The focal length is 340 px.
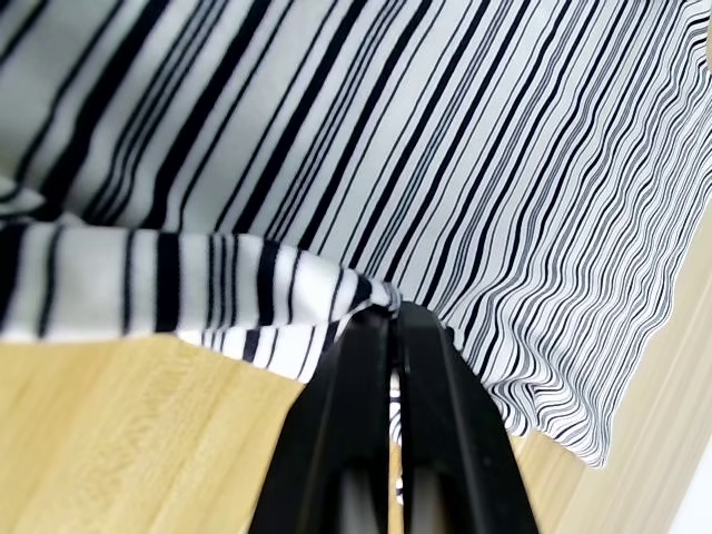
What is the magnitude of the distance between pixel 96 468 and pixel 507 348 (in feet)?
0.606

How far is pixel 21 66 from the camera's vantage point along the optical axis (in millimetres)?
86

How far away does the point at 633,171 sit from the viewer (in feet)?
0.746

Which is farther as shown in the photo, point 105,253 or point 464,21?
point 464,21

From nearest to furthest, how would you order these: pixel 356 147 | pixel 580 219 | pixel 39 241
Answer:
pixel 39 241, pixel 356 147, pixel 580 219

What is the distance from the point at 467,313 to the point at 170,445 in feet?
0.446

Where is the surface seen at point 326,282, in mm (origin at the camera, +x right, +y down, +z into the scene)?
(-11, -1, 97)

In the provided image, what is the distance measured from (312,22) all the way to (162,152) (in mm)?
63

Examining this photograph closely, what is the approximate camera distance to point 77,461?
0.103 m

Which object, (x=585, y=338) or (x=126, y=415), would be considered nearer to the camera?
(x=126, y=415)

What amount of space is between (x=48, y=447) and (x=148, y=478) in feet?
0.105

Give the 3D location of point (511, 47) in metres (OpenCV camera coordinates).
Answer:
(0.066, -0.107, 0.152)

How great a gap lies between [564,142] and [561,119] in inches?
0.48

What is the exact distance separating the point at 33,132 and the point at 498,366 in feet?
0.680

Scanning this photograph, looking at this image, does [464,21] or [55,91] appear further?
[464,21]

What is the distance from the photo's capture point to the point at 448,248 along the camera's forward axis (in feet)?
0.513

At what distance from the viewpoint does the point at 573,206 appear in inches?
7.77

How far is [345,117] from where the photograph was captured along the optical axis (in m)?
0.117

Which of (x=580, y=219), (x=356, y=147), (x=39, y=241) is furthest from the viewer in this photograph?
(x=580, y=219)

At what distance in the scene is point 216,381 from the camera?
115 millimetres

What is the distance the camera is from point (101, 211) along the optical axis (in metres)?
0.099

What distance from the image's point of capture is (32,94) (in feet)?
0.289

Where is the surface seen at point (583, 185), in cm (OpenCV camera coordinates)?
(12.9, -5.9, 19.9)
